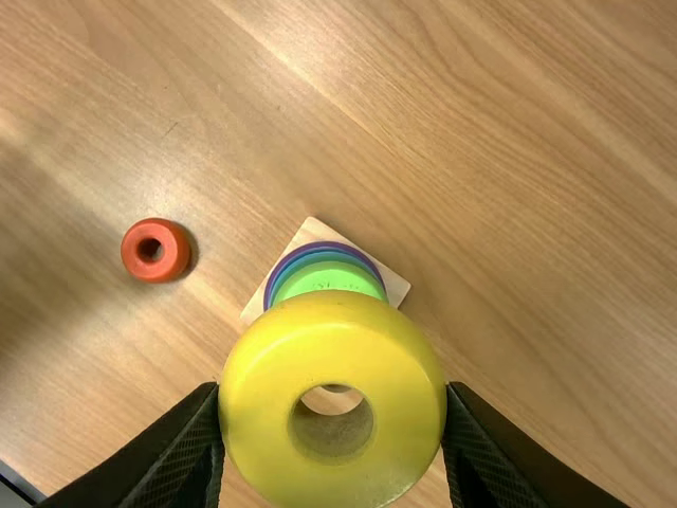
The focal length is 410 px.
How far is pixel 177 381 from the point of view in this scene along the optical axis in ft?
0.944

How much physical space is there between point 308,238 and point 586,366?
0.226 meters

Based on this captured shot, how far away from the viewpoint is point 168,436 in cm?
6.8

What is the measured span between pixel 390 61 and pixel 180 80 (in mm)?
149

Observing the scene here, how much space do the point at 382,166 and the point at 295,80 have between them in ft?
0.283

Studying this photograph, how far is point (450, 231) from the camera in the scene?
0.296m

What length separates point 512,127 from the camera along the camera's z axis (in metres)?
0.297

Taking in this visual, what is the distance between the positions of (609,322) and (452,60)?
22.5 cm

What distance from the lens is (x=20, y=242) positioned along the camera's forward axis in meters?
0.282

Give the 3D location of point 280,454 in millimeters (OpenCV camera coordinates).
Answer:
(-10, 39, 81)

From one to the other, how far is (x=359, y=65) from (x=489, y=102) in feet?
0.321

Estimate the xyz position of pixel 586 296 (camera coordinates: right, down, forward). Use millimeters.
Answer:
(188, 30, 300)

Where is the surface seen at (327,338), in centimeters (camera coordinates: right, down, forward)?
(-0.1, 1.6, 7.8)

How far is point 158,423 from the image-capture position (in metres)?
0.072

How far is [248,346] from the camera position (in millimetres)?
85

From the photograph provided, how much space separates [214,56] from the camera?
0.287m

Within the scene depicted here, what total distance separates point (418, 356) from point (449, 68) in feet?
0.892

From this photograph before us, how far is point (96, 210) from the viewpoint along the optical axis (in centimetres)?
28.4
